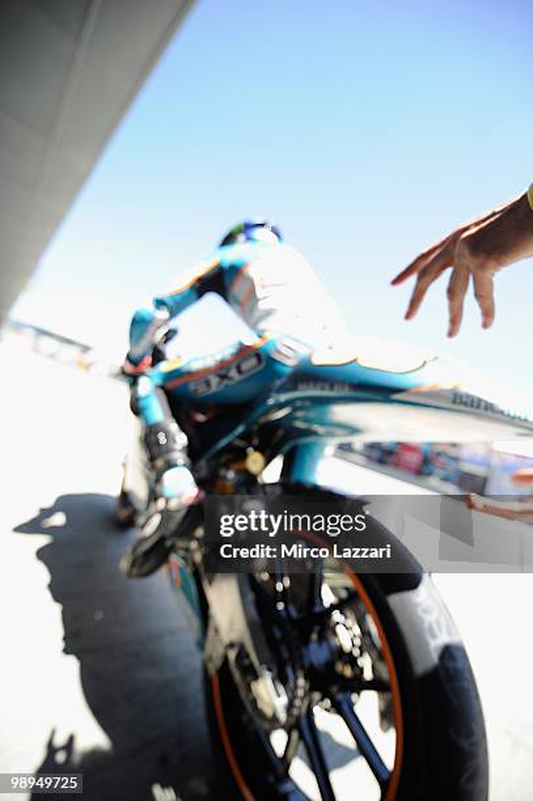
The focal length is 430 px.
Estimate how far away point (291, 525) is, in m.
1.109
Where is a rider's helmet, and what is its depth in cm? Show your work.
Location: (253, 232)
Endpoints: (224, 237), (279, 231)
Apparent size = sqrt((279 - 224)^2 + (237 - 231)^2) = 55 px
Actual size: about 22.9 cm
Distance = focal length * actual size / apparent size = 430 * 22.9 / 55 = 179.0 cm
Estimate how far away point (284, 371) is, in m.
1.141
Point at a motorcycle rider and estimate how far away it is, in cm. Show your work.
Location: (262, 308)
Endpoints: (123, 569), (280, 234)
Apparent size = sqrt((280 - 123)^2 + (569 - 234)^2) = 370 px
Actual size: about 125.4 cm
Distance = focal length * actual size / apparent size = 430 * 125.4 / 370 = 145.7 cm
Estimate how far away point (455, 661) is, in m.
0.872
